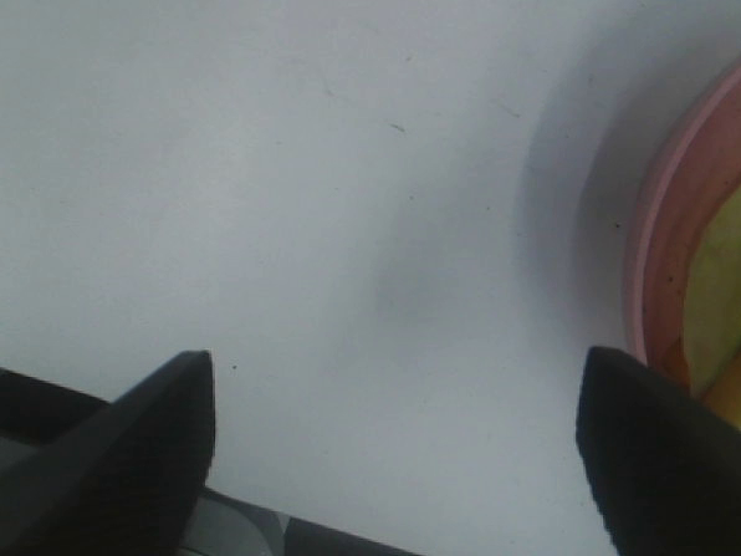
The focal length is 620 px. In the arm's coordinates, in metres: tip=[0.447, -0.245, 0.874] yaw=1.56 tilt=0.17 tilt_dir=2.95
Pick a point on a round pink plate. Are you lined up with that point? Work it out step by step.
Round pink plate: pixel (650, 228)
Going straight down, the gripper lands at: (380, 253)
Gap right in the image ~ 0.090 m
Gap up in the image ~ 0.016 m
Image right, in the arm's axes = (cos(yaw), sin(yaw)) = (cos(1.56), sin(1.56)) = (0.011, 1.000)
Image up, in the arm's axes = (-sin(yaw), cos(yaw)) = (-1.000, 0.011)
Move = gap right * image right + gap up * image up = 0.090 * (0.011, 1.000) + 0.016 * (-1.000, 0.011) = (-0.015, 0.090) m
Target = tip + move = (0.447, -0.245) + (-0.015, 0.090) = (0.432, -0.155) m
Distance to move = sqrt((-0.015)**2 + 0.090**2) = 0.091 m
Lined up (within 0.02 m)? 0.091 >= 0.02, so no
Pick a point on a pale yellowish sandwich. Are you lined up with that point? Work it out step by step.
Pale yellowish sandwich: pixel (732, 270)
Going straight down, the gripper lands at: (380, 253)
Gap right in the image ~ 0.123 m
Gap up in the image ~ 0.000 m
Image right, in the arm's axes = (cos(yaw), sin(yaw)) = (cos(1.56), sin(1.56)) = (0.011, 1.000)
Image up, in the arm's axes = (-sin(yaw), cos(yaw)) = (-1.000, 0.011)
Move = gap right * image right + gap up * image up = 0.123 * (0.011, 1.000) + 0.000 * (-1.000, 0.011) = (0.001, 0.123) m
Target = tip + move = (0.447, -0.245) + (0.001, 0.123) = (0.448, -0.122) m
Distance to move = sqrt(0.001**2 + 0.123**2) = 0.123 m
Lined up (within 0.02 m)? 0.123 >= 0.02, so no
